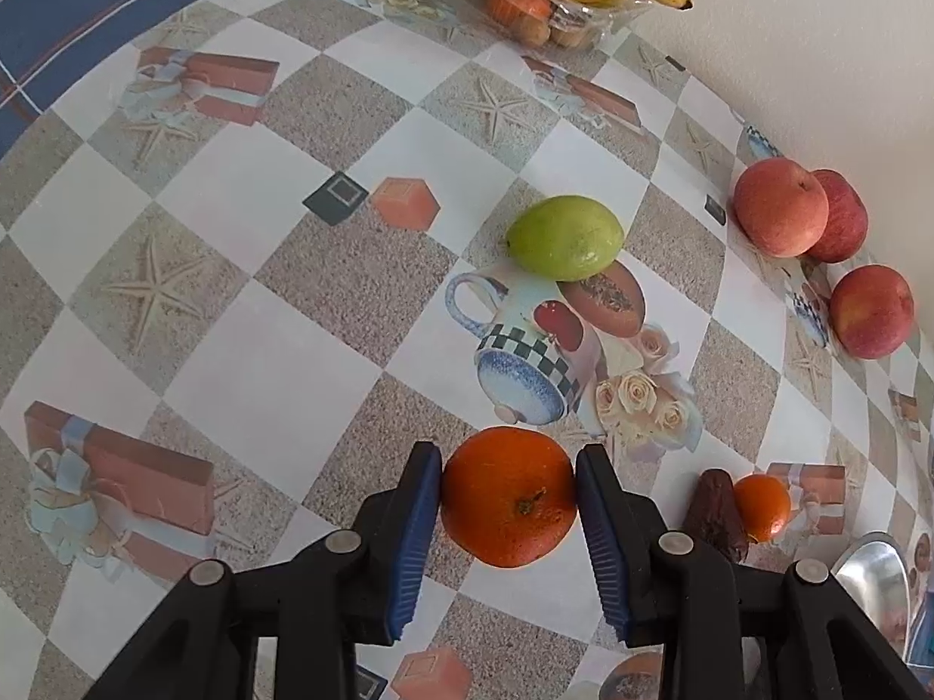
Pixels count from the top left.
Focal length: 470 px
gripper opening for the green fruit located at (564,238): 4.9 centimeters
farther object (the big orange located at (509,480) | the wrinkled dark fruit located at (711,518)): the wrinkled dark fruit
